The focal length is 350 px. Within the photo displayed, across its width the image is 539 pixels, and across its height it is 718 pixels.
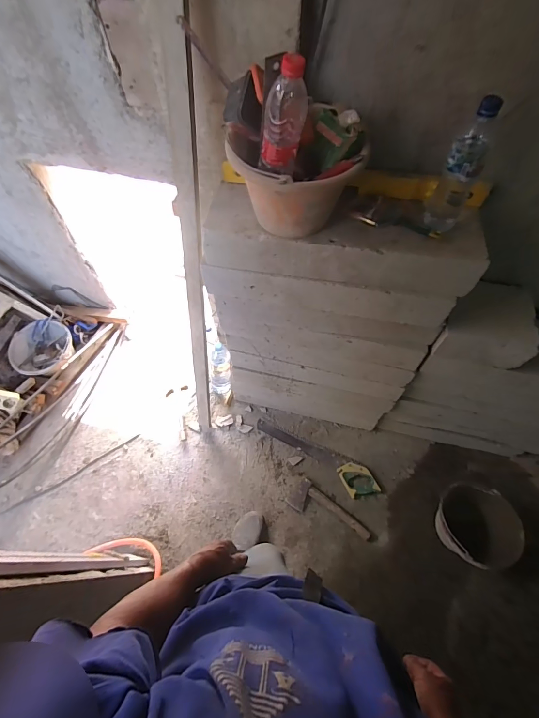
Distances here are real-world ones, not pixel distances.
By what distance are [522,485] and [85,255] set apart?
6.382ft

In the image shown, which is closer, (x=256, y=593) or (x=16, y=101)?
(x=256, y=593)

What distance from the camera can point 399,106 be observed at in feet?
2.24

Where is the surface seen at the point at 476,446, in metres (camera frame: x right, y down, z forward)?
(0.795, 0.338, 1.350)

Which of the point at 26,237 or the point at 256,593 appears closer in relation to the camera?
the point at 256,593

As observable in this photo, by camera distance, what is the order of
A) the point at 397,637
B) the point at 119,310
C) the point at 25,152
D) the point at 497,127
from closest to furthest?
the point at 497,127 → the point at 25,152 → the point at 397,637 → the point at 119,310

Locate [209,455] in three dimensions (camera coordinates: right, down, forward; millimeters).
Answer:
(-247, 396, 1405)

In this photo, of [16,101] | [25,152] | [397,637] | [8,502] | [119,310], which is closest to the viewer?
[16,101]

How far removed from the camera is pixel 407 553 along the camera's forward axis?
1240 mm

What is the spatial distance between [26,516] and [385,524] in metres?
1.36

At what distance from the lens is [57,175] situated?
1160mm

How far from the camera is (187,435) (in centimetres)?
143.8

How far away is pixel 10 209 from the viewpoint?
1262 mm

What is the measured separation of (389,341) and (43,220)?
1279mm

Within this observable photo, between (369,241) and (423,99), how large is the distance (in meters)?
0.26

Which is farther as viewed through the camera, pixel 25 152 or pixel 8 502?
pixel 8 502

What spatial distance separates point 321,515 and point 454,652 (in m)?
0.56

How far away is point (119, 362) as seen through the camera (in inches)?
63.60

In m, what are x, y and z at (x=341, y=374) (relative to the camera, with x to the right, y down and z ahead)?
(0.235, 0.054, 1.141)

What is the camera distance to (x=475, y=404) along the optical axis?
1127mm

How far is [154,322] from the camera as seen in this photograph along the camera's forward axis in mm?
1753

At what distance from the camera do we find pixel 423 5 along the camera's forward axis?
1.857ft

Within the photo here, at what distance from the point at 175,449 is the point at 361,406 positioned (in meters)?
0.77
